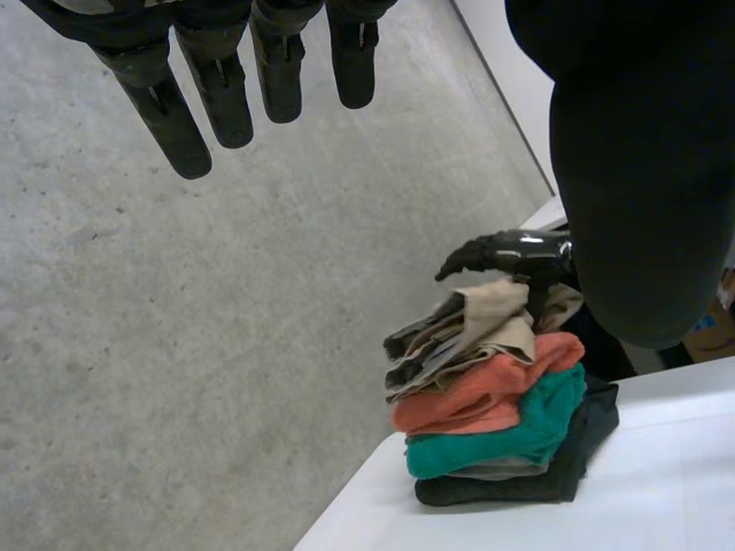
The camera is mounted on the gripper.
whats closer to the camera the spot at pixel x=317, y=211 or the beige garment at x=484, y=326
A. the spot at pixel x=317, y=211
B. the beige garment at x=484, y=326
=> B
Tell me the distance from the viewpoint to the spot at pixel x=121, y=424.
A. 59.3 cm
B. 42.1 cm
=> A
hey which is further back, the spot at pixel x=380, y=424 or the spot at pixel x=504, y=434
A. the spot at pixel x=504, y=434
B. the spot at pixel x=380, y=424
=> B
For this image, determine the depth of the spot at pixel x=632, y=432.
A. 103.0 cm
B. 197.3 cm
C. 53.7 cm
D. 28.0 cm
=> C
